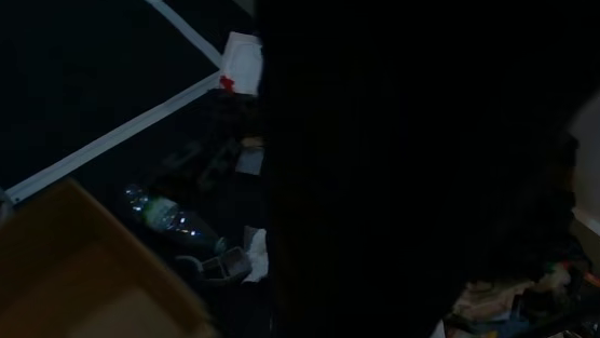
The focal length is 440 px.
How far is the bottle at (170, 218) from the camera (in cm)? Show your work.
Physical size: about 19.1 cm
Opposite edges: (125, 195), (226, 248)
Size in pixels = sqrt((226 - 125)^2 + (248 - 195)^2) = 114 px
Distance from the camera = focal length * physical size / size in pixels = 440 * 19.1 / 114 = 73.7 cm
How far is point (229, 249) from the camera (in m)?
0.717
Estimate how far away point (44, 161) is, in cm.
77.9
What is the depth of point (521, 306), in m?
0.725
